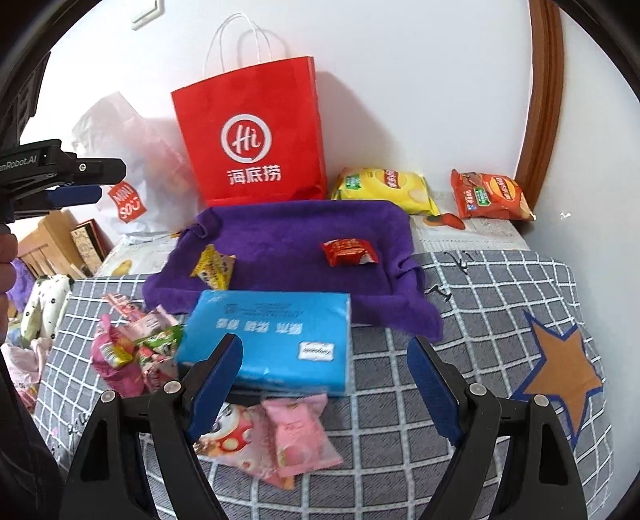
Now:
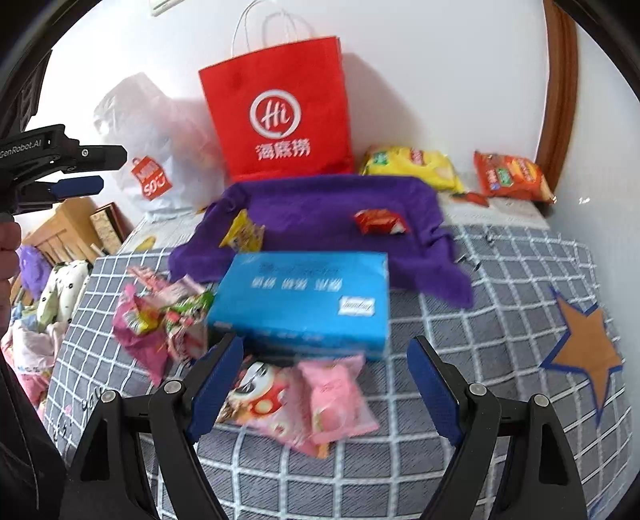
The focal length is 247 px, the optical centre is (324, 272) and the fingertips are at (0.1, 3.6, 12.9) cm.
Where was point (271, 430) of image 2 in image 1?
[239, 465]
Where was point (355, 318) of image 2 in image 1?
[315, 362]
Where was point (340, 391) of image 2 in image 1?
[303, 430]
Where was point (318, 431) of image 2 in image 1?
[283, 465]
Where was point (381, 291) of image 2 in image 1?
[342, 334]
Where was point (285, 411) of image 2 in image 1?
[250, 448]
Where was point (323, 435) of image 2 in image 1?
[288, 468]
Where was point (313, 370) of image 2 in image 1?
[277, 409]
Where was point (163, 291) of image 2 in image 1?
[137, 322]
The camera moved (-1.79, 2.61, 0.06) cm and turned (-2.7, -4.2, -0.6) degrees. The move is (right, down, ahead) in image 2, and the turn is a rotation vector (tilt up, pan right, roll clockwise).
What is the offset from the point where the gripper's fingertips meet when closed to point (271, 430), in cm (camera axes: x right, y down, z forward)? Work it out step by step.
Match in image 1: (239, 465)
Lens distortion: too large to triangulate
Depth: about 14.6 cm
Right of the camera: about -3.7 cm
Down from the camera: about 11.2 cm
Offset = (right, down, depth) - fingertips = (-3.7, 11.2, 14.6) - (0.1, 3.6, 12.9) = (-3.8, 7.6, 1.7) cm
Is that point where the fingertips would close? no
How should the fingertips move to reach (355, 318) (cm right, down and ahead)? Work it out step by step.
Match in image 1: (315, 362)
Lens distortion: too large to triangulate
Depth: about 18.0 cm
Right of the camera = (x - centre x) * depth / focal length = (355 - 324) * 18.0 / 247 = 2.3 cm
Down from the camera = (y - centre y) * depth / focal length = (318 - 272) * 18.0 / 247 = 3.4 cm
Offset = (right, down, depth) - fingertips = (2.3, 3.4, 18.0) - (0.1, 3.6, 12.9) = (2.2, -0.2, 5.1) cm
Is that point where the fingertips would close? no
